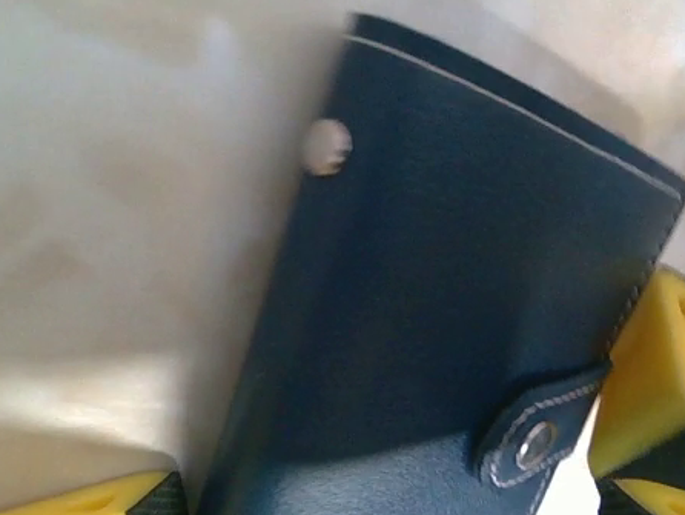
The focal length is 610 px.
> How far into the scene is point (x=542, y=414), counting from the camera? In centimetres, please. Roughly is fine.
10cm or so.
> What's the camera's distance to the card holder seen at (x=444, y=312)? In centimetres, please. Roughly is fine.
It's roughly 8cm from the lens.
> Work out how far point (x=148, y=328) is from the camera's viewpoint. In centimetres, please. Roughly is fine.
The depth is 8cm.
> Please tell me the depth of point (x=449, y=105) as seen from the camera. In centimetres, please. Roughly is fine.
It's roughly 7cm from the lens.
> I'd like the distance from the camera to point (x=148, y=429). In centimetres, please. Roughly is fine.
Maybe 9cm.
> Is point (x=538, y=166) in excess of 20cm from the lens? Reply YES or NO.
NO.
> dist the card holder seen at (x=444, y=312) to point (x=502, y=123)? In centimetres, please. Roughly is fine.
I'd say 3cm.
